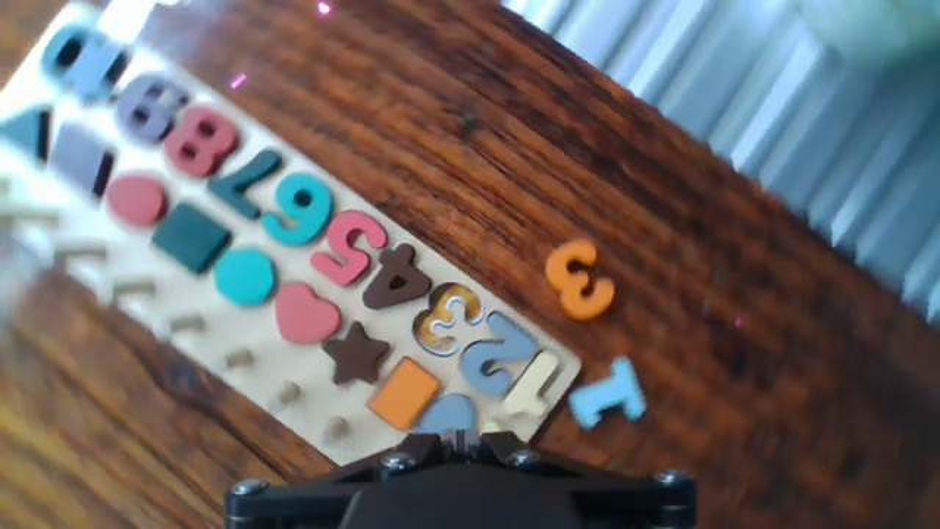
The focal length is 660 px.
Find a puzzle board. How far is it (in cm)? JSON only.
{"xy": [112, 235], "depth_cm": 41.6}
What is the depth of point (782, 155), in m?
0.433
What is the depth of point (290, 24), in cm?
42.5
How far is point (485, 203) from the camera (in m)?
0.429
